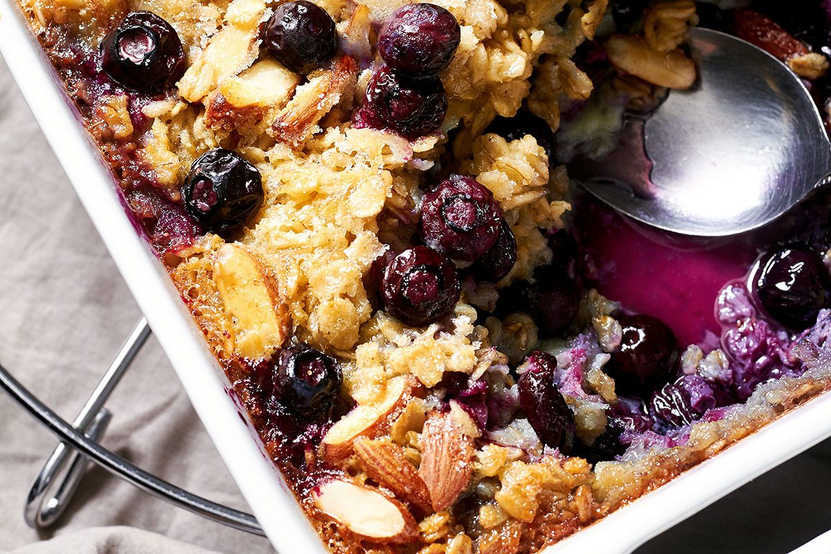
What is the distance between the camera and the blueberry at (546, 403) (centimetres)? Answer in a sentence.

From the lens, the blueberry at (546, 403) is about 22.6 cm away.

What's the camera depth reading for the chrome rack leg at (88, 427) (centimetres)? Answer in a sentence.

From the lens, the chrome rack leg at (88, 427) is about 29.8 cm away.

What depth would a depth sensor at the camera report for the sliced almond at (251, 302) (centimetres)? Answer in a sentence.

The scene depth at the sliced almond at (251, 302) is 22.0 cm.

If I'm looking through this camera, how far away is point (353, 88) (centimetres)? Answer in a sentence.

The distance between the lens and point (353, 88) is 23.5 cm.

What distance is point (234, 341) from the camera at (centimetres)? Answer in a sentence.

The camera sees point (234, 341) at a depth of 22.1 cm.

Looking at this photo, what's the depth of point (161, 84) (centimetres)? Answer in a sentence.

Looking through the camera, point (161, 84) is about 23.2 cm away.

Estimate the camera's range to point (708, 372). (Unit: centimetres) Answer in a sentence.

The estimated depth of point (708, 372) from the camera is 26.3 cm.

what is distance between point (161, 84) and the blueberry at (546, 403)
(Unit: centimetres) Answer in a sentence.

Between point (161, 84) and the blueberry at (546, 403), the distance is 8.5 cm.

